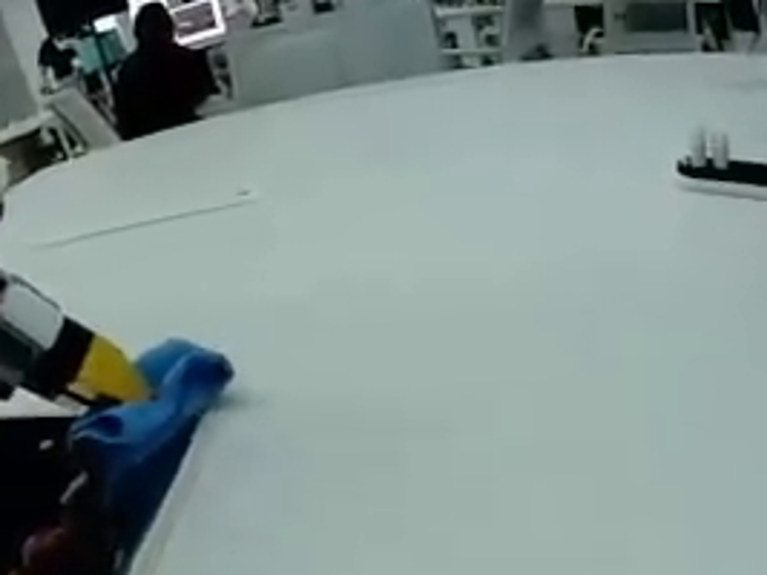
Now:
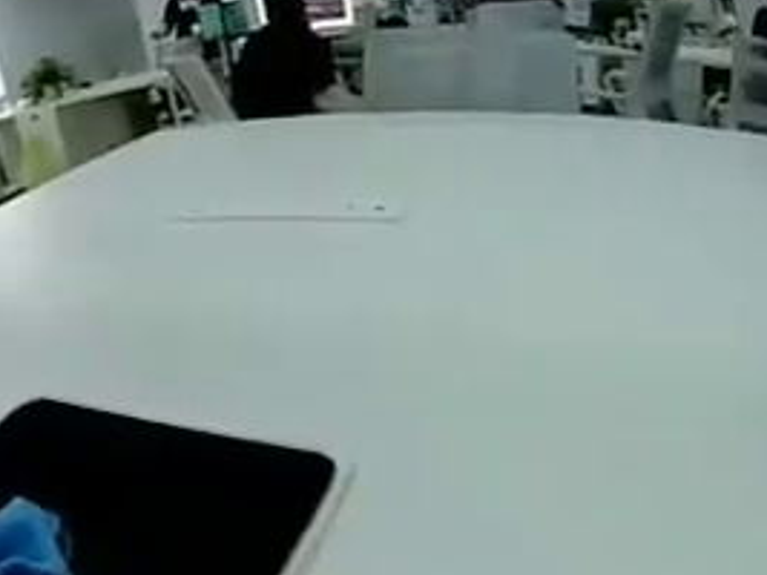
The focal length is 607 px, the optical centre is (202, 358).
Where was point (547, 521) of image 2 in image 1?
[411, 427]
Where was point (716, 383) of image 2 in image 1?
[583, 273]
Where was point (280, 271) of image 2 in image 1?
[151, 266]
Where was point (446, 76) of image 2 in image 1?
[315, 61]
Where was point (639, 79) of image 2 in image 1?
[508, 29]
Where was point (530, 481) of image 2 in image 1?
[391, 395]
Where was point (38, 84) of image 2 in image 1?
out of view
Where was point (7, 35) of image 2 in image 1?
out of view
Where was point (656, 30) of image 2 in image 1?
out of view
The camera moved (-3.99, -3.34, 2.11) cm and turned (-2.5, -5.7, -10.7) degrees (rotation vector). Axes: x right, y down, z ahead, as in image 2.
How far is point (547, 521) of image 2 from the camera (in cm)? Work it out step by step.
In image 1: (411, 427)
Lens distortion: too large to triangulate
Estimated depth: about 23.3 cm
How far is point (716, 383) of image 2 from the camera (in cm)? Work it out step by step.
In image 1: (583, 273)
Lens distortion: too large to triangulate
Estimated depth: about 26.8 cm
